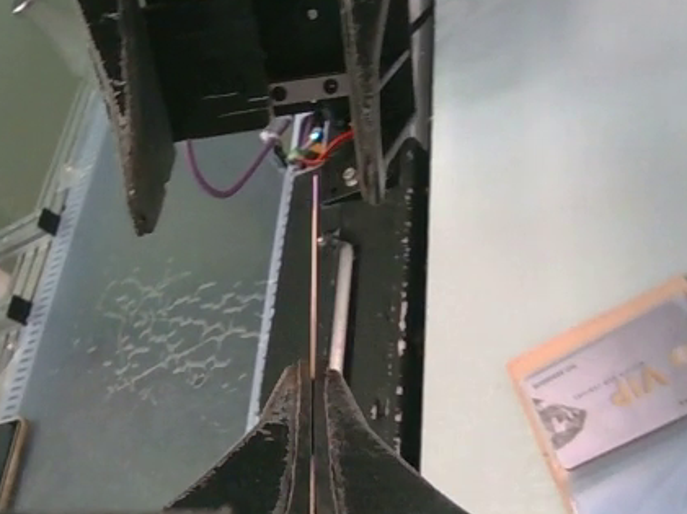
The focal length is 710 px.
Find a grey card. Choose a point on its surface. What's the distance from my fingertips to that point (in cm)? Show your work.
Where the fingertips would meet: at (313, 382), depth ≈ 14.9 cm
Grey card: at (643, 376), depth ≈ 34.7 cm
Forward = object depth − fingertip depth = 34.7 − 14.9 = 19.8 cm
Right of the fingertips ≈ 16.1 cm
Down from the fingertips ≈ 2.0 cm
Total distance = √(forward² + right² + down²) = √(19.8² + 16.1² + 2.0²) = 25.6 cm
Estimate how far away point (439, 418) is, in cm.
41.7
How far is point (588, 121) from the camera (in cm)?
44.7
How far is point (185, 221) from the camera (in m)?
0.686
